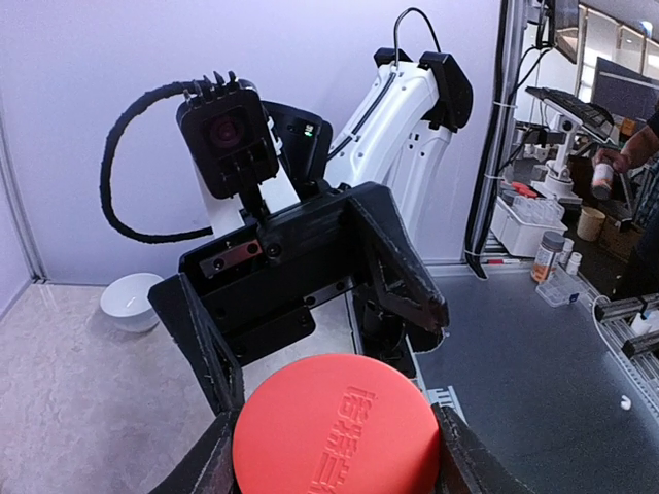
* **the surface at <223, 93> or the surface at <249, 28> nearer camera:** surface at <223, 93>
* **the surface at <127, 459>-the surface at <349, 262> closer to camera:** surface at <349, 262>
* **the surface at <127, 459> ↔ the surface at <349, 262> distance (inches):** 15
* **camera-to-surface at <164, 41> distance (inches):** 20
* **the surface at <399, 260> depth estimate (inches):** 6
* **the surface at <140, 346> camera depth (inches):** 20
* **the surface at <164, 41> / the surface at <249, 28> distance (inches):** 6
